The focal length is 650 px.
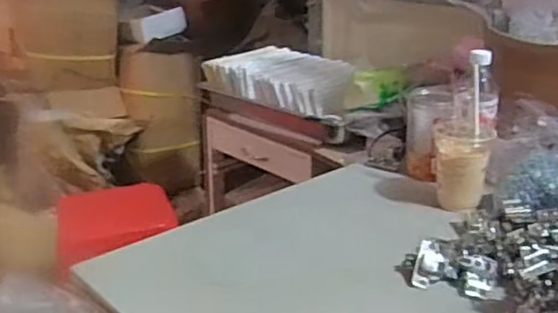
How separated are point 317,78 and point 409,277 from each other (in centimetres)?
75.2

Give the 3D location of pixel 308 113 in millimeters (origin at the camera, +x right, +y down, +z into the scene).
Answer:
(68, -99, 1461)

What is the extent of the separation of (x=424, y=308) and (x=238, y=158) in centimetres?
97.6

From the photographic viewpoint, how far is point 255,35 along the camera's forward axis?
9.159 feet

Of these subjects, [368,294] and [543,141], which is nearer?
[368,294]

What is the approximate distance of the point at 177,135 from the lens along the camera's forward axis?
2.66 m

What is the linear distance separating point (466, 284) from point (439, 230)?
0.470 feet

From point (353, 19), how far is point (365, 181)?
0.72 m

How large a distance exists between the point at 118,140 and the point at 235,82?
83.2 cm

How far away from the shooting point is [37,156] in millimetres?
2239

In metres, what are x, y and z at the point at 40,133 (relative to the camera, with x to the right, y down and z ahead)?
(-0.814, -0.083, 2.220)

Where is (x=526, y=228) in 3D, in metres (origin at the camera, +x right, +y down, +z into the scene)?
(0.326, 0.094, 0.848)

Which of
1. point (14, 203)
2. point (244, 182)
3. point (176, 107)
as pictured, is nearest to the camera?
point (244, 182)

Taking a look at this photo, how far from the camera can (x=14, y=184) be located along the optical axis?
2.33 m

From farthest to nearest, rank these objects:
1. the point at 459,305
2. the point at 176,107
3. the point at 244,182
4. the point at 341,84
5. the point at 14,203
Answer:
the point at 176,107, the point at 14,203, the point at 244,182, the point at 341,84, the point at 459,305

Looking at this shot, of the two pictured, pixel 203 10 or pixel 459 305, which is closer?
pixel 459 305

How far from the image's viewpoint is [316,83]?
4.780 ft

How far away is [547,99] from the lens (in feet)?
3.52

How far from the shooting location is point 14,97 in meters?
2.36

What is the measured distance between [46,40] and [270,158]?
1.21 m

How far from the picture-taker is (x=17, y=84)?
7.725ft

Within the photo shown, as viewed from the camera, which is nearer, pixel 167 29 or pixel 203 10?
pixel 167 29

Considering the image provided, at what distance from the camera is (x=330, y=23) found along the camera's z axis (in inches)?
68.78
